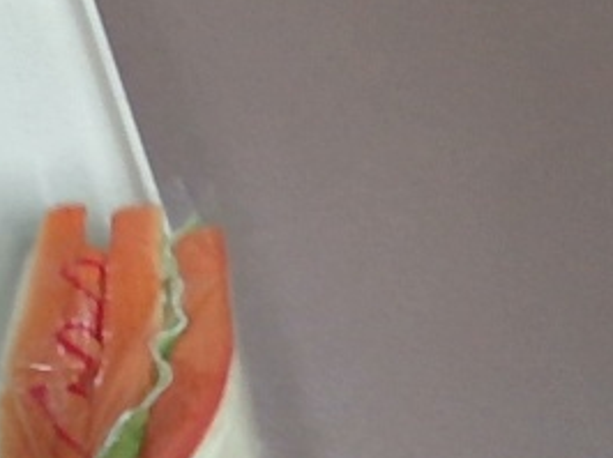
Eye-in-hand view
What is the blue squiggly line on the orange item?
The squiggly line is red, not blue.
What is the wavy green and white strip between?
Orange pieces on either side
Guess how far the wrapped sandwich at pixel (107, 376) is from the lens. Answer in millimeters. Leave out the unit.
167
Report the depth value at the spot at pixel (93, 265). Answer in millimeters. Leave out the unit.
191
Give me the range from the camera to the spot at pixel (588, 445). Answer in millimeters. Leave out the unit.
296
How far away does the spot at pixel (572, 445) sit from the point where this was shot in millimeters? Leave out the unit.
294
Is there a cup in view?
No, there is no cup in view.
